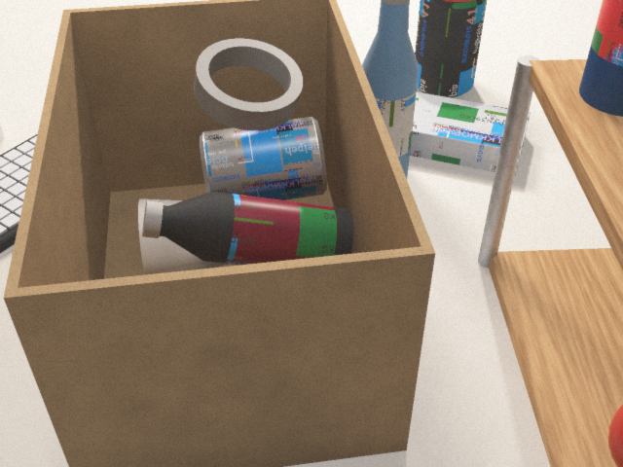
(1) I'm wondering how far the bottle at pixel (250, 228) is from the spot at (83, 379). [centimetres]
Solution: 18.7 centimetres
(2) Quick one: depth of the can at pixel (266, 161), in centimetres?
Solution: About 68.6 centimetres.
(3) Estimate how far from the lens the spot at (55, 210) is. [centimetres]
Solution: The depth is 57.9 centimetres.
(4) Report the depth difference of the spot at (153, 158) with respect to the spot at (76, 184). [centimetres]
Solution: by 17.7 centimetres
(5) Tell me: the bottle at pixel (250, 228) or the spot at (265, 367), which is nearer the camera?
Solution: That would be the spot at (265, 367).
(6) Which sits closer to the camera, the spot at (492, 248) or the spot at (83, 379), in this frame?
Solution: the spot at (83, 379)
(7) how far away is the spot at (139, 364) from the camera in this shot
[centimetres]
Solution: Around 50.6 centimetres.
